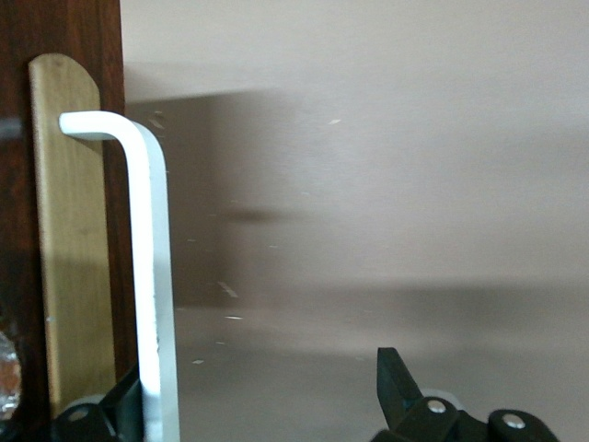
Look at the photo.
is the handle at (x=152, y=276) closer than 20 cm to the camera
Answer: Yes.
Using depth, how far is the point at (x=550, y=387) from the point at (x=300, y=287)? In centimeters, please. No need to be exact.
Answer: 18 cm.
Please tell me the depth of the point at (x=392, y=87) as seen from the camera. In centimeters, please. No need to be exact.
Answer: 25 cm.
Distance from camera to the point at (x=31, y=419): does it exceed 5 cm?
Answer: Yes.
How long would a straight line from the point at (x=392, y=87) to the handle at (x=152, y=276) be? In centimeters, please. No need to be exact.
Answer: 21 cm.
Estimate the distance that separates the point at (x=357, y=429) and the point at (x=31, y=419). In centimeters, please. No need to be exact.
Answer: 22 cm.
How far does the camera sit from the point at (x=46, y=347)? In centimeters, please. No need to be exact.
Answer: 12 cm.
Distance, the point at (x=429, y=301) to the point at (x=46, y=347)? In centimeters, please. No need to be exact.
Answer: 22 cm.
